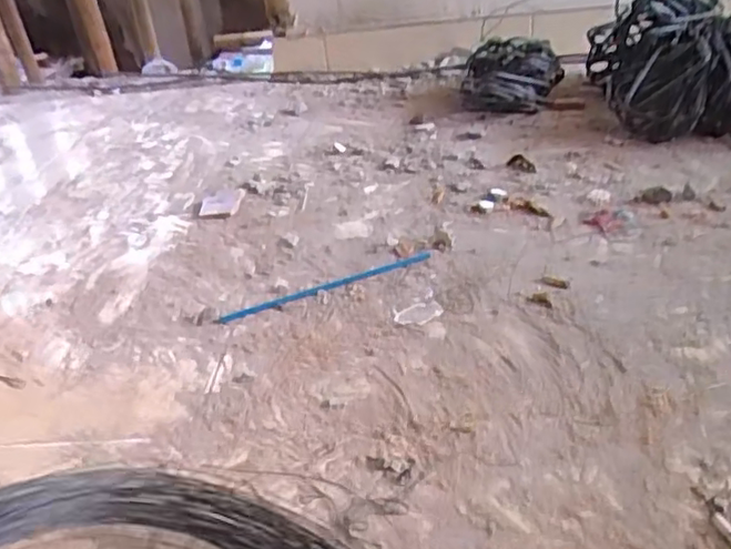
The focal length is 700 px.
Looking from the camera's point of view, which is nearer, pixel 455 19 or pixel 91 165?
pixel 91 165

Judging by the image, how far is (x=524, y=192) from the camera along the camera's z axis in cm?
98.9

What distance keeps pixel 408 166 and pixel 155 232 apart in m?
0.40

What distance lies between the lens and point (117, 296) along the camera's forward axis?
879 mm

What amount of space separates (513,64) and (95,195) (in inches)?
30.56

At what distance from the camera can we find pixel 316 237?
962 mm

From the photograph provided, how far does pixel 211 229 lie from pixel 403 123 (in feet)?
1.55

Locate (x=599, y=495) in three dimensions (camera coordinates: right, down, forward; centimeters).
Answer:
(17.5, 16.5, 52.1)

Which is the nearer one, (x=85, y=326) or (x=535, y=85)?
(x=85, y=326)

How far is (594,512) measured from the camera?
50.7cm

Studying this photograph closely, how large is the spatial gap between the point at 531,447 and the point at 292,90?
1275mm

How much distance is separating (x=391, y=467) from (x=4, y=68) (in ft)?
7.88

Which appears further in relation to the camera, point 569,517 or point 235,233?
point 235,233

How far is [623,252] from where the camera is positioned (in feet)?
2.69

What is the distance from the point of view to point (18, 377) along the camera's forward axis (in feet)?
2.48

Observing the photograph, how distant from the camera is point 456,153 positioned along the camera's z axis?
3.743 ft

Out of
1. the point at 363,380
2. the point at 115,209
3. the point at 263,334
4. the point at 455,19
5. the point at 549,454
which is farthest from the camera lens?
the point at 455,19

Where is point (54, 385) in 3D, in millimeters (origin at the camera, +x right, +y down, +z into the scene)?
(-322, 115, 736)

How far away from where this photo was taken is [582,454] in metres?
0.56

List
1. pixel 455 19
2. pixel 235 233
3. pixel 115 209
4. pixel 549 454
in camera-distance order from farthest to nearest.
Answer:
pixel 455 19 → pixel 115 209 → pixel 235 233 → pixel 549 454

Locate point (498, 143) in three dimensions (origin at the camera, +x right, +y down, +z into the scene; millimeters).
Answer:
(220, -217, 1156)

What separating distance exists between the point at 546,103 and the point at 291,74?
70.9 centimetres

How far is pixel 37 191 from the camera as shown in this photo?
1254 mm
